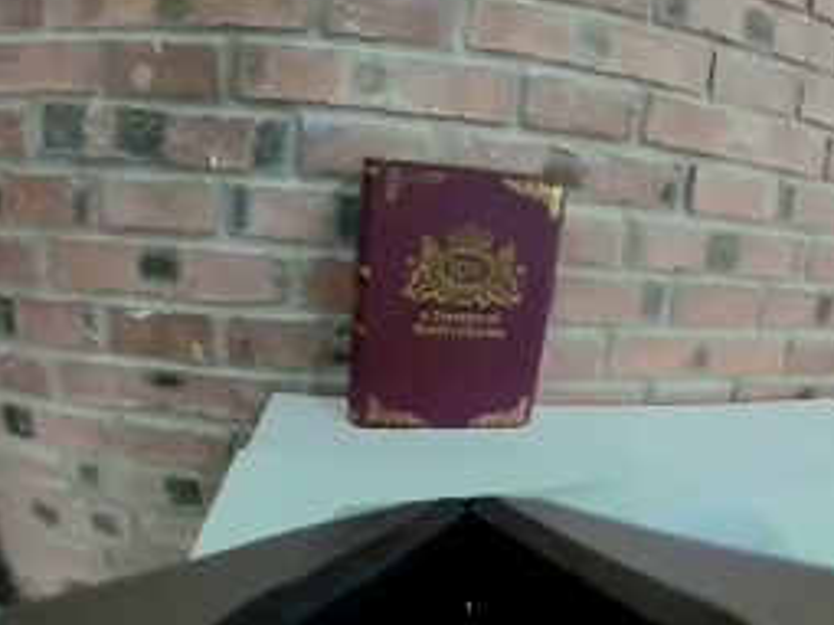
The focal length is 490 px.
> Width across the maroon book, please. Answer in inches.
6.3
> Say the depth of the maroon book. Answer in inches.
15.0
